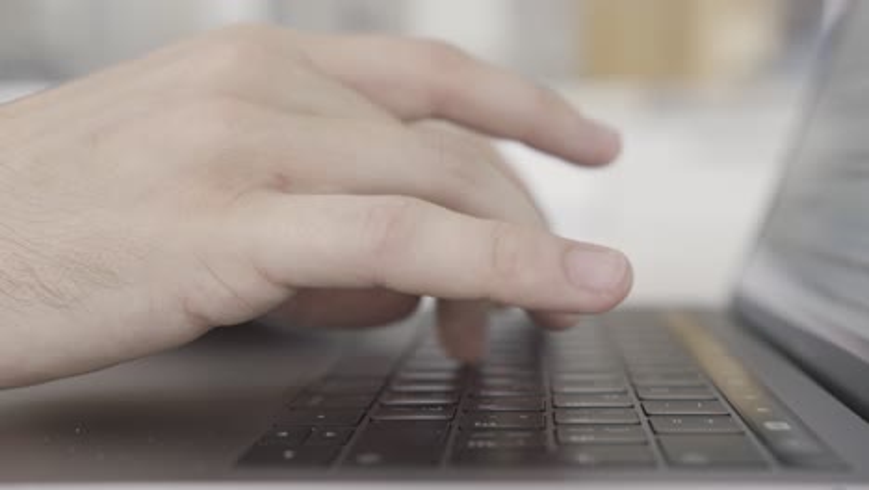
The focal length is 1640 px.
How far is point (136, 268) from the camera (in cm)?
33.8
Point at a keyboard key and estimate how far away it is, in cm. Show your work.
Position in the image: (712, 451)
Endpoints: (661, 448), (762, 457)
Apparent size = √((762 - 661)² + (457 - 448)²) = 101 px
Physical size ≈ 1.7 cm
Depth = focal length · physical size / apparent size = 1640 · 1.7 / 101 = 27.6 cm
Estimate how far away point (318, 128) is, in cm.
35.9
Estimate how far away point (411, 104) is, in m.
0.423
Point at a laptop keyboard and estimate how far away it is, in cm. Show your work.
Position in the image: (546, 407)
Endpoints: (257, 440), (780, 407)
Apparent size = √((780 - 257)² + (440 - 407)²) = 524 px
Physical size ≈ 10.3 cm
Depth = focal length · physical size / apparent size = 1640 · 10.3 / 524 = 32.2 cm
